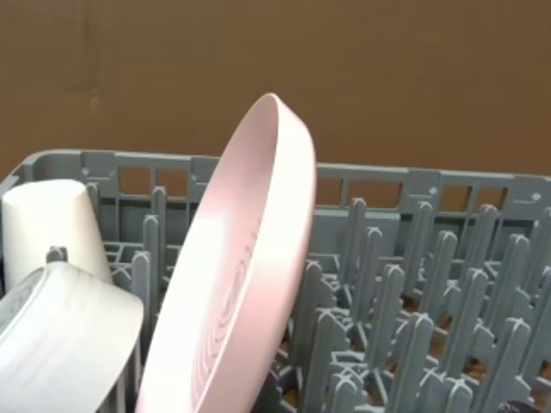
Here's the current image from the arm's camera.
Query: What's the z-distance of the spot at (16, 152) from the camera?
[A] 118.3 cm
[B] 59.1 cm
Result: B
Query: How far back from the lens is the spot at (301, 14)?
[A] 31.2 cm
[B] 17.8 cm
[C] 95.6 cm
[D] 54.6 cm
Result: D
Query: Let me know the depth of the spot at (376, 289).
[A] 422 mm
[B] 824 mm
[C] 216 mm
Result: A
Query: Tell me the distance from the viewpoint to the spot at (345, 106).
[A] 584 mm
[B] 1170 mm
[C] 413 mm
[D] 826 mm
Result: A
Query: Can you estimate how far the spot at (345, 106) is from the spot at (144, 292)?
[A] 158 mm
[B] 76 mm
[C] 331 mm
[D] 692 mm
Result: C
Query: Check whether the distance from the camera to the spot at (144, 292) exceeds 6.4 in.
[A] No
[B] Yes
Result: B
